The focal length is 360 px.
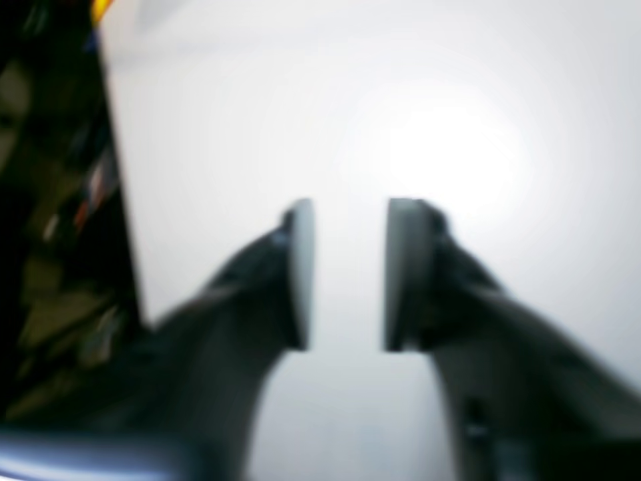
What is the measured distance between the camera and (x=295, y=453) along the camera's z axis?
10.52 inches

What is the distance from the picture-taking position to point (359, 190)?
26.4cm

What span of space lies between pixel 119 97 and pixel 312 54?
1.197 feet

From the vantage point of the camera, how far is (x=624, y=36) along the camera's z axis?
176 mm

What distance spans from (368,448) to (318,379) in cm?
5.7

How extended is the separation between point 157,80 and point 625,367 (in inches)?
21.46

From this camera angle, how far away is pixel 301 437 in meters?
0.27

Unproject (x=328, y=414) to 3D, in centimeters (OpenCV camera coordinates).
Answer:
(0.6, 12.3, 25.5)

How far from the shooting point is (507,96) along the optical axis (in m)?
0.21

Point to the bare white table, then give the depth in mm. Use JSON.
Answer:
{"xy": [521, 133], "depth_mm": 201}

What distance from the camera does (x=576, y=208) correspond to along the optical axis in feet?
0.59

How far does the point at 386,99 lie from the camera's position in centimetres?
26.0

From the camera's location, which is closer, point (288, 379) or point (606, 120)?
point (606, 120)

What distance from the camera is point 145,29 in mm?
516

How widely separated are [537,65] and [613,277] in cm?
12.7

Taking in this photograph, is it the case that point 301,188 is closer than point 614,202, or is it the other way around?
point 614,202

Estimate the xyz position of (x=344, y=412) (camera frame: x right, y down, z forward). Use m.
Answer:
(0.017, 0.118, 0.247)

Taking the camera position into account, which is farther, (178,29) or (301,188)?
(178,29)
